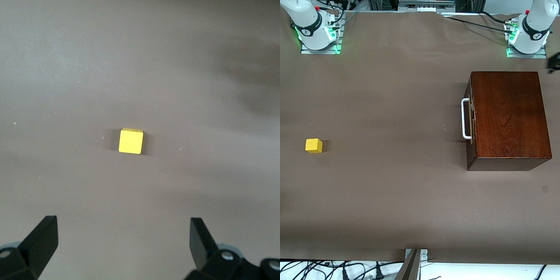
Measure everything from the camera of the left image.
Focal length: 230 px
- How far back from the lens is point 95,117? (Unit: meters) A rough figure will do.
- 0.55 m
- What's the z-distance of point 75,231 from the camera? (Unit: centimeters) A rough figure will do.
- 60 cm
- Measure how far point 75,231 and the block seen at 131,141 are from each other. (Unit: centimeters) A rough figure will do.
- 30 cm
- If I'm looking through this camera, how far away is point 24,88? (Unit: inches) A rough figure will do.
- 21 in
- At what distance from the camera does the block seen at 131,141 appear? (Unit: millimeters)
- 504 mm
